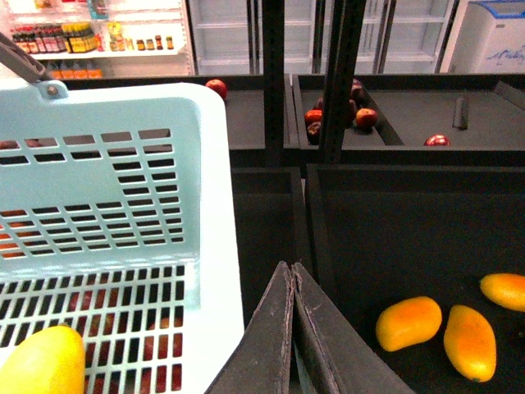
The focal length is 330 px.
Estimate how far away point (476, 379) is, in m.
0.46
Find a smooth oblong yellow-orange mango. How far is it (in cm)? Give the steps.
Location: (411, 322)
Endpoints: (376, 332), (440, 313)
Apparent span = sqrt((440 - 376)**2 + (332 - 313)**2) = 67 px
True span ~ 10.9 cm
Depth = focal length * true span / apparent span = 330 * 10.9 / 67 = 53.7 cm
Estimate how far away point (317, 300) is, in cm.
8.0
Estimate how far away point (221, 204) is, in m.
0.19
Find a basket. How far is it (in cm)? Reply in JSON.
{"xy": [117, 208], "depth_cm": 32.2}
